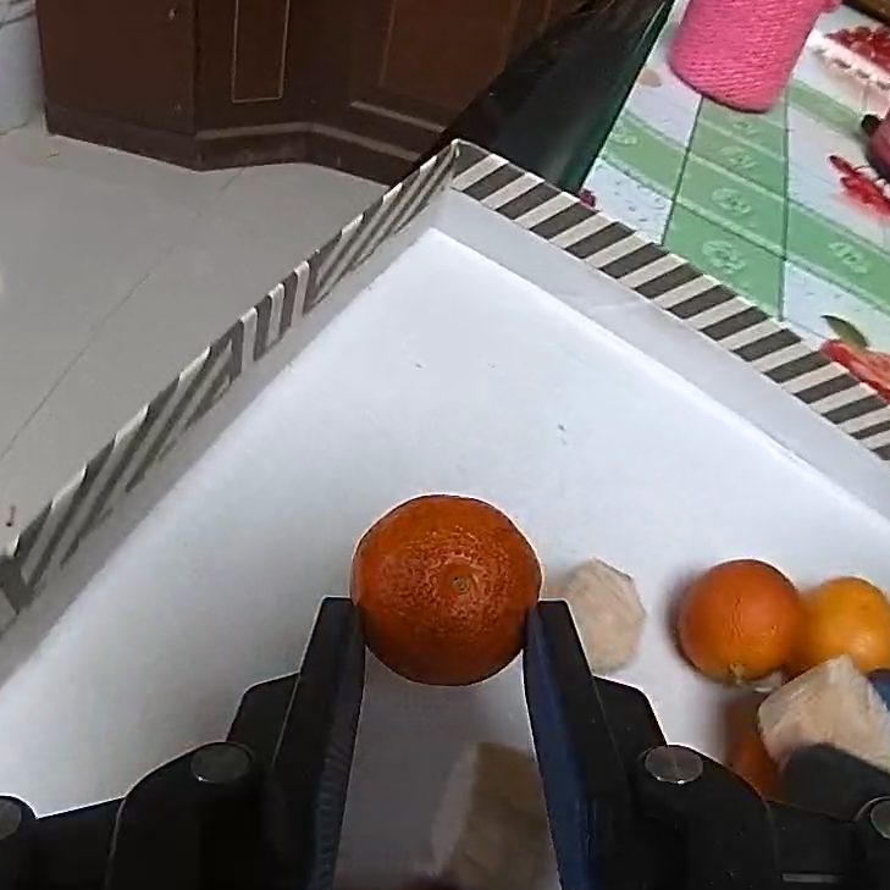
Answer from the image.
Considering the gripper fingers open to 5.1cm, is the orange at (446, 576) narrow enough to fit between them?
yes

In the image, to move the orange at (446, 576) to the white tray at (486, 340), is the direction down or up?
up

Measured from the camera, is the white tray at (486, 340) closer or farther than the orange at (446, 576)?
farther

